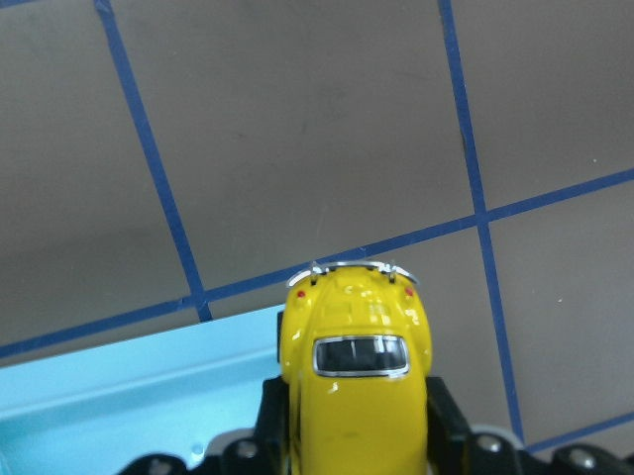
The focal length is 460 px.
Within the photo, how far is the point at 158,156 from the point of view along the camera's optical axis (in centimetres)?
33.9

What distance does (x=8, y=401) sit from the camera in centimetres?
35.7

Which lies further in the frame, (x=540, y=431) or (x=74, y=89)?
(x=540, y=431)

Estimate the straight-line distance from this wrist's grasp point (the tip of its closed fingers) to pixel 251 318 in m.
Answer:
0.220

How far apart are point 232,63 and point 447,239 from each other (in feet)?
0.711

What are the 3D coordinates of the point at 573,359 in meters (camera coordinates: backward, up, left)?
(-0.419, -0.112, -0.232)

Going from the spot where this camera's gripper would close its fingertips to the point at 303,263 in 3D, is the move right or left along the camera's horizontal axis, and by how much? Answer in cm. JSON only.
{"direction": "left", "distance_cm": 2.4}

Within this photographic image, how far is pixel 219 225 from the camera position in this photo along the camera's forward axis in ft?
1.165

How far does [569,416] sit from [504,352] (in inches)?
3.90

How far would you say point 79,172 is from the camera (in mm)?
335

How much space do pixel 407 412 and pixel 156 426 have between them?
32.0cm

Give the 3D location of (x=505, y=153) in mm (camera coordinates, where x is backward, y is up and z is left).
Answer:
(-372, 68, -150)

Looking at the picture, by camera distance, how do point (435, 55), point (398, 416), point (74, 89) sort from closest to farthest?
point (398, 416), point (74, 89), point (435, 55)

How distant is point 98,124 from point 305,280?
0.256 meters

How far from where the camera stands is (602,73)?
36.8 centimetres

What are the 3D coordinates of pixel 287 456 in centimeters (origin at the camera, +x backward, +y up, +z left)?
(-13.1, -6.2, 0.9)

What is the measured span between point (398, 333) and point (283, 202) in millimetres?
241

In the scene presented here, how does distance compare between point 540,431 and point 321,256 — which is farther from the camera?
point 540,431

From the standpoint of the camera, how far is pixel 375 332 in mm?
127

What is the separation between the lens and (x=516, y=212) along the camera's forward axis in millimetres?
383

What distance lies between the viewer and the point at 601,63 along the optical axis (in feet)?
1.200

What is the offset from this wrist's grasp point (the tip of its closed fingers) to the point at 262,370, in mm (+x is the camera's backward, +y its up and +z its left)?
(-223, -53, 59)

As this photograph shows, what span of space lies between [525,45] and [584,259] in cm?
18.8

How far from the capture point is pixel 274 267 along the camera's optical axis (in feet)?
1.204

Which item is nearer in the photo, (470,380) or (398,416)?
(398,416)

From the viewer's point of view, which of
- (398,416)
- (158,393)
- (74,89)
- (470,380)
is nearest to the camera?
(398,416)

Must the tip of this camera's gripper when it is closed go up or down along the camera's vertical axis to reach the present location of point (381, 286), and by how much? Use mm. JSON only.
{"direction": "up", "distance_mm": 43}
